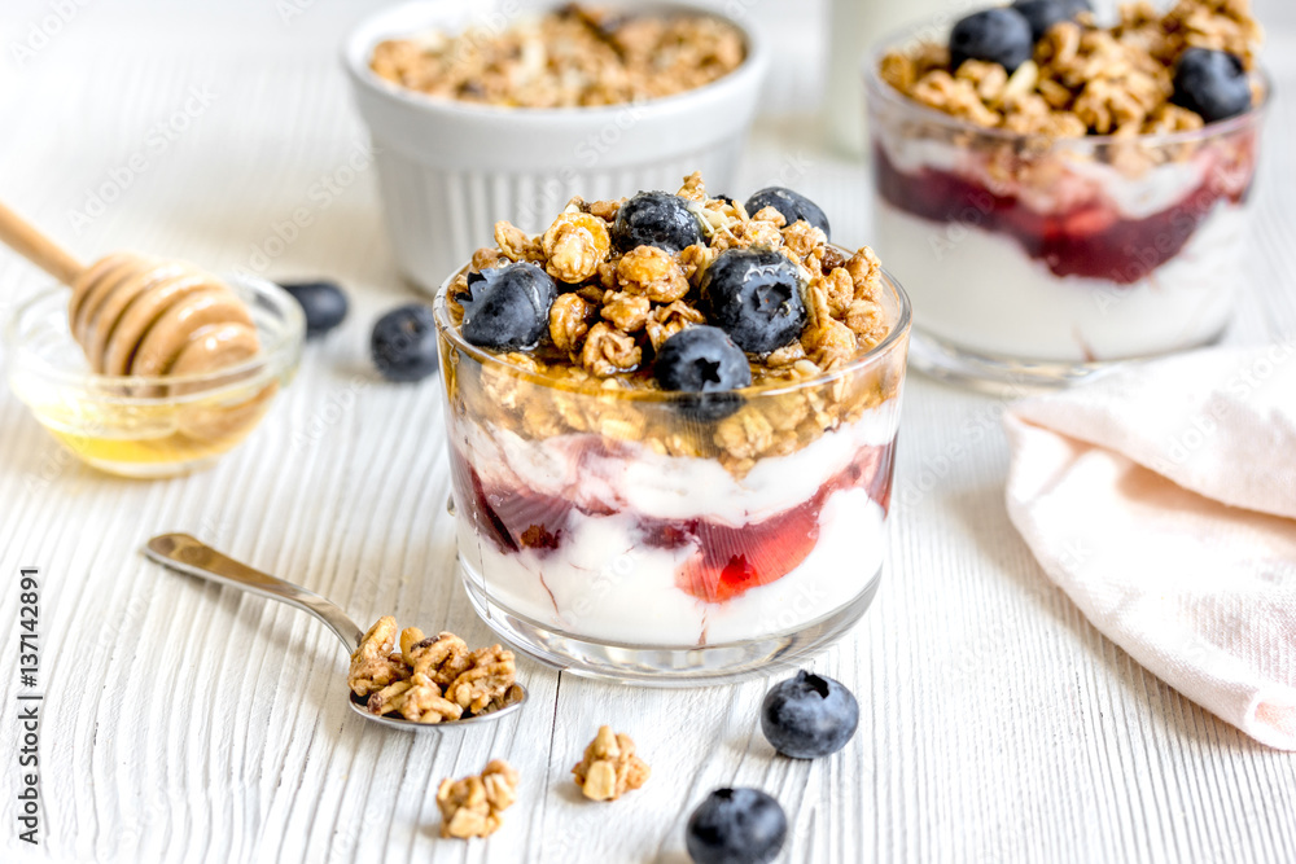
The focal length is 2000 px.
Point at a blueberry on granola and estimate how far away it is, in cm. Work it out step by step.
Pixel: (754, 298)
Endpoints: (716, 259), (795, 338)
Apparent size = √((795 − 716)² + (338 − 259)²) = 112 px
True size ≈ 1.8 cm
Depth = focal length × true size / apparent size = 2000 × 1.8 / 112 = 32.1 cm
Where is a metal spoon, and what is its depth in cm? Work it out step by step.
Pixel: (305, 601)
Endpoints: (157, 536), (499, 718)
Apparent size = √((499 − 157)² + (718 − 536)²) = 387 px
True size ≈ 7.4 cm
Depth = focal length × true size / apparent size = 2000 × 7.4 / 387 = 38.2 cm
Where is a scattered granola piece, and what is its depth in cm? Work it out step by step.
Pixel: (477, 801)
Endpoints: (441, 829), (516, 771)
Apparent size = √((516 − 441)² + (829 − 771)²) = 95 px
True size ≈ 1.5 cm
Depth = focal length × true size / apparent size = 2000 × 1.5 / 95 = 31.6 cm
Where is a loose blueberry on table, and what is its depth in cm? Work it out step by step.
Pixel: (809, 716)
Endpoints: (761, 720), (858, 711)
Apparent size = √((858 − 761)² + (720 − 711)²) = 97 px
True size ≈ 1.6 cm
Depth = focal length × true size / apparent size = 2000 × 1.6 / 97 = 33.0 cm
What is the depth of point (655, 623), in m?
0.336
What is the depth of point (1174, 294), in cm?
44.4
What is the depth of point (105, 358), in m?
0.421
